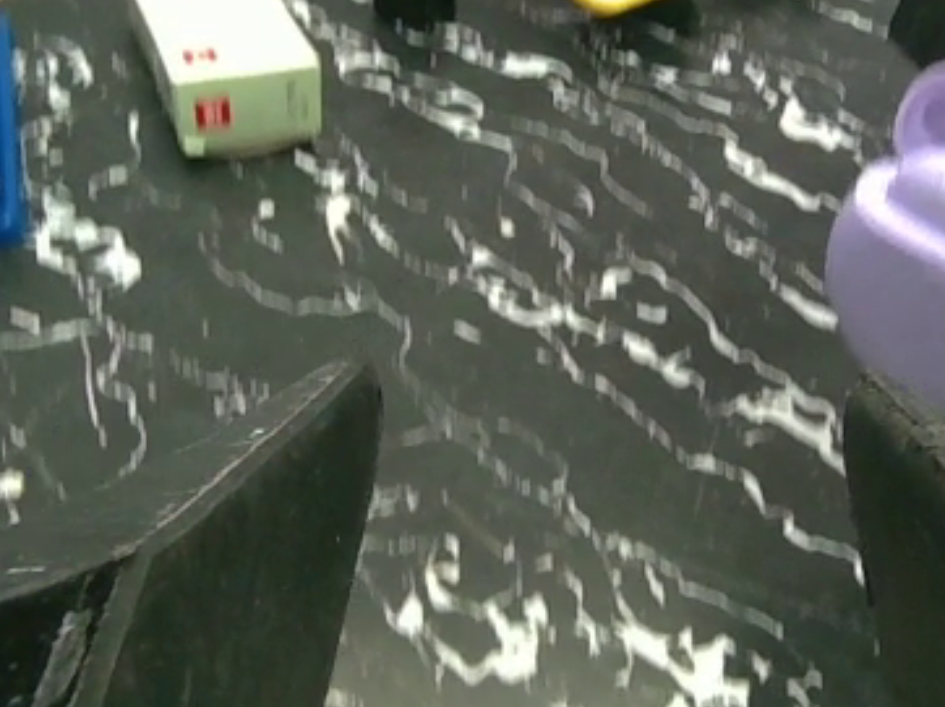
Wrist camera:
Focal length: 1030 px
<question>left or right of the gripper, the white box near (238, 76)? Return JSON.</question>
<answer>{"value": "left"}</answer>
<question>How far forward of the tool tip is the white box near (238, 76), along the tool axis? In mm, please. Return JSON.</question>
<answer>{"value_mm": 217}</answer>
